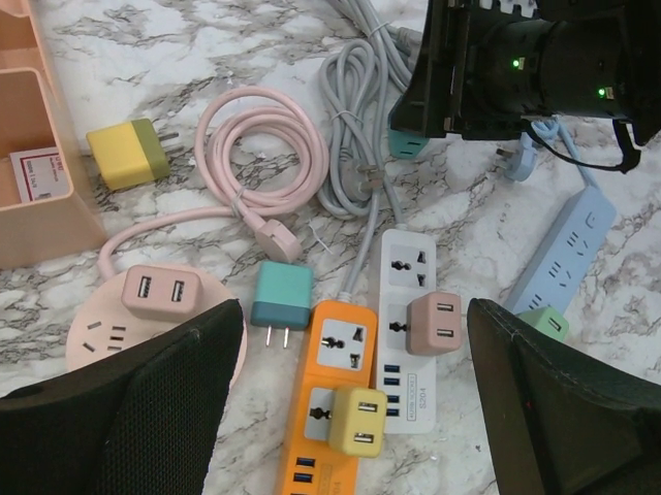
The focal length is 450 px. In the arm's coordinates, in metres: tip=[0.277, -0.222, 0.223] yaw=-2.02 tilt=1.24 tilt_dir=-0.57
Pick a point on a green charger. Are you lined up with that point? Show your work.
Green charger: pixel (283, 293)
Spot straight below the gripper: (273, 366)
Error right in the image ≈ 0.000 m
Error up in the image ≈ 0.050 m
Image right, in the arm's axes = (cos(yaw), sin(yaw)) = (cos(-2.02), sin(-2.02)) = (-0.434, -0.901)
Image up, in the arm's axes = (-sin(yaw), cos(yaw)) = (0.901, -0.434)
Move = error right × image right + error up × image up = 0.000 × (-0.434, -0.901) + 0.050 × (0.901, -0.434) = (0.045, -0.022) m
New position = tip + move = (0.277, -0.222) + (0.045, -0.022) = (0.322, -0.244) m
Distance to move = √(0.045² + (-0.022)²) = 0.050 m
Lined up (within 0.02 m)? 0.050 ≥ 0.02, so no
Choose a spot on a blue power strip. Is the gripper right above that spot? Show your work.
Blue power strip: pixel (551, 278)
Spot straight below the gripper: (273, 366)
Error right in the image ≈ 0.241 m
Error up in the image ≈ 0.083 m
Image right, in the arm's axes = (cos(yaw), sin(yaw)) = (cos(-2.02), sin(-2.02)) = (-0.434, -0.901)
Image up, in the arm's axes = (-sin(yaw), cos(yaw)) = (0.901, -0.434)
Move = error right × image right + error up × image up = 0.241 × (-0.434, -0.901) + 0.083 × (0.901, -0.434) = (-0.030, -0.253) m
New position = tip + move = (0.277, -0.222) + (-0.030, -0.253) = (0.247, -0.475) m
Distance to move = √((-0.030)² + (-0.253)²) = 0.255 m
Lined up (within 0.02 m)? 0.255 ≥ 0.02, so no
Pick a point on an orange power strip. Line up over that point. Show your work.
Orange power strip: pixel (316, 469)
Spot straight below the gripper: (273, 366)
Error right in the image ≈ 0.030 m
Error up in the image ≈ -0.069 m
Image right, in the arm's axes = (cos(yaw), sin(yaw)) = (cos(-2.02), sin(-2.02)) = (-0.434, -0.901)
Image up, in the arm's axes = (-sin(yaw), cos(yaw)) = (0.901, -0.434)
Move = error right × image right + error up × image up = 0.030 × (-0.434, -0.901) + (-0.069) × (0.901, -0.434) = (-0.075, 0.003) m
New position = tip + move = (0.277, -0.222) + (-0.075, 0.003) = (0.202, -0.219) m
Distance to move = √((-0.075)² + 0.003²) = 0.075 m
Lined up before the move (within 0.02 m)? 0.075 ≥ 0.02, so no
